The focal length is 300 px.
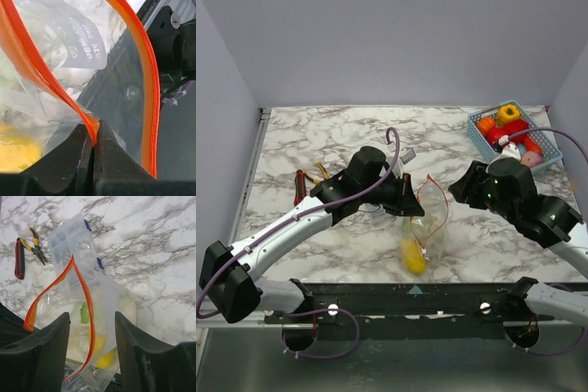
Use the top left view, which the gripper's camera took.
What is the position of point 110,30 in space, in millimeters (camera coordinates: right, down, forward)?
(19, -105, 462)

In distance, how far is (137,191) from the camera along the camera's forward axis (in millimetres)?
32

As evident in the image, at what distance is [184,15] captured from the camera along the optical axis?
23.44 inches

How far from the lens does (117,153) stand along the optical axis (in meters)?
0.098

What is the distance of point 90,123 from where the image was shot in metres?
0.131

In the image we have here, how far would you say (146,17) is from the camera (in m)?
0.514

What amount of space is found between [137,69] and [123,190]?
18.36 inches

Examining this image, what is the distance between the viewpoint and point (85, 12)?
429 millimetres

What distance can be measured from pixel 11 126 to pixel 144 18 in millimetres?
296

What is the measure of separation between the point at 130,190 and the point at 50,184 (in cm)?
4.2

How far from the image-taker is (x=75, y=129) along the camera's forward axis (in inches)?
4.88

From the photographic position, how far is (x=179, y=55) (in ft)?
1.473

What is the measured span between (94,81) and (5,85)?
0.475ft

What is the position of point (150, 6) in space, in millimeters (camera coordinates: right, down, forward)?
(92, -161, 523)

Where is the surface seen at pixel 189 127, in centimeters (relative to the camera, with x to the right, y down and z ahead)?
(18.6, 5.9, 60.8)

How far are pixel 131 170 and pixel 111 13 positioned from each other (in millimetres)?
407

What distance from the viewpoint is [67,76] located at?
41.1 cm
